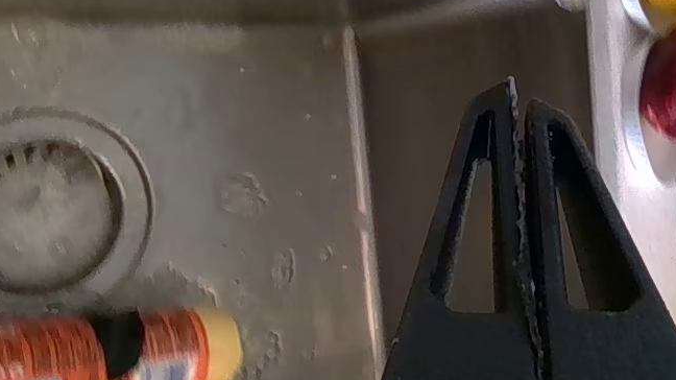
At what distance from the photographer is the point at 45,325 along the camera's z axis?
14.78 inches

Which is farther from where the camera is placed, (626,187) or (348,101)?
(348,101)

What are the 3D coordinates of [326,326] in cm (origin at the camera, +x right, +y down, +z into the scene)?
(-0.7, 10.7, 55.9)

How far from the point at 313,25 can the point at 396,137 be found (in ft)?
0.356

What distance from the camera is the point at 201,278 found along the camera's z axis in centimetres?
48.5

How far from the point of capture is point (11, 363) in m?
0.349

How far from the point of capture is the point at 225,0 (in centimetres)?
40.5

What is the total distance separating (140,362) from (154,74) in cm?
17.8

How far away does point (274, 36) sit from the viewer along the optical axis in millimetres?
517

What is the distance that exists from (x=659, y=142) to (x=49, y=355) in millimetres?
378

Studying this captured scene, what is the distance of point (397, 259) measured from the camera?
0.565 meters

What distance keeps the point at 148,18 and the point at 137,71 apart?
3.5 cm

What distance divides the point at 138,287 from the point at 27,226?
76mm

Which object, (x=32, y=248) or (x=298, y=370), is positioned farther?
(x=298, y=370)

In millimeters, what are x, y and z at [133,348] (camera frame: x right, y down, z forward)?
(-106, 83, 392)

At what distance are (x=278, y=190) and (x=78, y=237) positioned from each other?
145 millimetres

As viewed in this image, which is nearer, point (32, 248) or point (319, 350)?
point (32, 248)

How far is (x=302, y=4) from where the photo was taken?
44.5cm

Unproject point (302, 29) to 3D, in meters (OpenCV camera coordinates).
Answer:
(-0.026, -0.123, 0.527)

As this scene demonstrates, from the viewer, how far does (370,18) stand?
528 millimetres

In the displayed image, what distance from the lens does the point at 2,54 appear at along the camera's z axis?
395 mm
